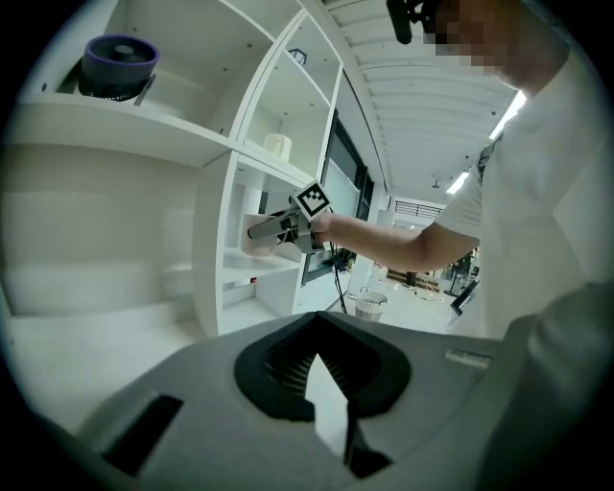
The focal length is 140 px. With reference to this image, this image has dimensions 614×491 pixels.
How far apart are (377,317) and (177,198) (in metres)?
2.03

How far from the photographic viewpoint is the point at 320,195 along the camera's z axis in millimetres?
295

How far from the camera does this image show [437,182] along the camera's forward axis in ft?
9.06

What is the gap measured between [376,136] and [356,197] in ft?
4.25

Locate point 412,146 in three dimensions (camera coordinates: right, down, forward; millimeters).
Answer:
(1894, -1806, 2034)

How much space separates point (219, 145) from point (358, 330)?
0.33 m

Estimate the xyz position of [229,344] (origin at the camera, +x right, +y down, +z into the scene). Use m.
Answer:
(-0.041, 0.053, 0.061)

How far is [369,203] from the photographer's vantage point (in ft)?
12.55

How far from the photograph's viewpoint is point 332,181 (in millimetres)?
2003

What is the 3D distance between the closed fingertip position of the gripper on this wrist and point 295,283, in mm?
390

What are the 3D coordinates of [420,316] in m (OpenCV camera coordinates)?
(1.918, 1.265, 1.974)

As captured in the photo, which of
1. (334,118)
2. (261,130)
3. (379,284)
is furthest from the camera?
(379,284)

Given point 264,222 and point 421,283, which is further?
point 421,283

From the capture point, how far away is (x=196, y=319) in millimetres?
394

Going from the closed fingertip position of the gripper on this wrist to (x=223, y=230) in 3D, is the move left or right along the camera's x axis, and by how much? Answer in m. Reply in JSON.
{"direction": "left", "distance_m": 0.172}

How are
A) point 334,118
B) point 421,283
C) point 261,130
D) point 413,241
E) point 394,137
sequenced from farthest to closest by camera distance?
point 421,283
point 394,137
point 334,118
point 261,130
point 413,241

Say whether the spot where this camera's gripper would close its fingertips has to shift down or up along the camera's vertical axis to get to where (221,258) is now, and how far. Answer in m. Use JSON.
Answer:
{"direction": "up", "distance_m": 0.025}

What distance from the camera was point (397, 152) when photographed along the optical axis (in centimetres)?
241.1

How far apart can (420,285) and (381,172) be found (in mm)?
3250

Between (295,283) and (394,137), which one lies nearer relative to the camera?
(295,283)

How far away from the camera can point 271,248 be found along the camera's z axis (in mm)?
332

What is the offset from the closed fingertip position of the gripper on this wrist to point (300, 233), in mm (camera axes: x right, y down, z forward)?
(-27, -76, 201)

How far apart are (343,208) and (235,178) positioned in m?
2.35

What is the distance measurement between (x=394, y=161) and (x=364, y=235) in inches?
141.09

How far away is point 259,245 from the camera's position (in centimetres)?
30.9

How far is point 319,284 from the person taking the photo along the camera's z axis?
6.300 ft

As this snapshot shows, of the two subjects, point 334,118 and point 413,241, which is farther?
point 334,118
